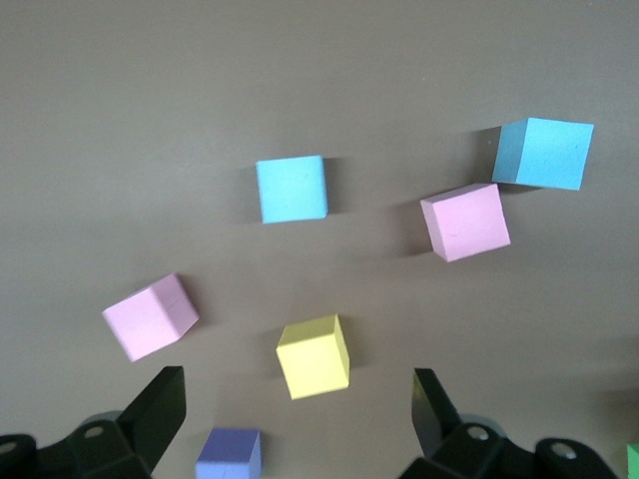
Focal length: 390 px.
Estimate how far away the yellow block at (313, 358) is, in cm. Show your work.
Real size ≈ 8.0 cm
Edge pixels: (305, 322), (322, 394)
Size in the image = √((322 - 305)² + (394 - 322)²) = 74 px
Depth = focal length · real size / size in the image = 390 · 8.0 / 74 = 42.2 cm
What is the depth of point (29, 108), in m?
0.43
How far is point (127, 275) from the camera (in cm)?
45.7
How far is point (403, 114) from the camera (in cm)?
40.9
